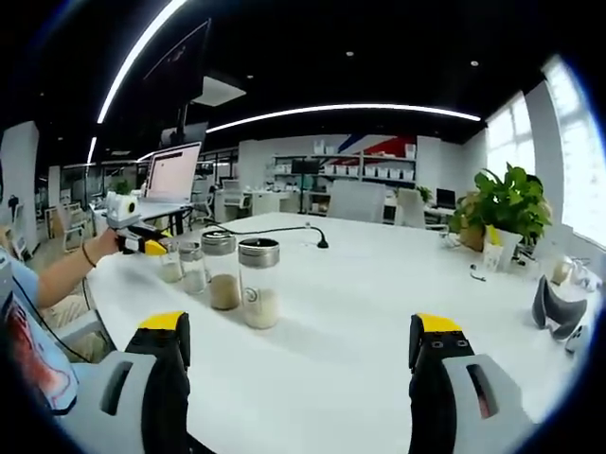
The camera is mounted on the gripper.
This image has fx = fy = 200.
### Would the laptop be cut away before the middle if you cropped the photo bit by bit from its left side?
yes

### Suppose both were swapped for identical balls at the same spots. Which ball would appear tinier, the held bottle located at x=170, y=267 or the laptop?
the laptop

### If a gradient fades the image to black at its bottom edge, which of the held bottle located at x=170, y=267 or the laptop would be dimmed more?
the held bottle

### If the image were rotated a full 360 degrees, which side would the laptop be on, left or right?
left

